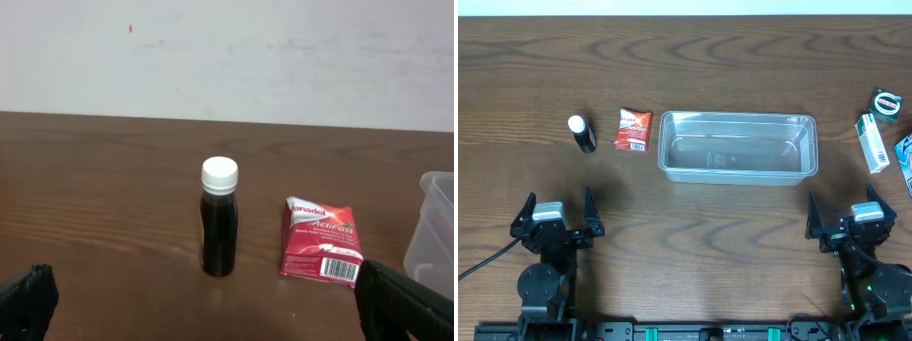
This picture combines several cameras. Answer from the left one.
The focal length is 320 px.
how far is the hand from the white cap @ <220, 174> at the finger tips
15.8 cm.
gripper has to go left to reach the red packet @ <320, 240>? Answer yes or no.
No.
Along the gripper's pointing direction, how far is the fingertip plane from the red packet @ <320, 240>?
16.0 cm.
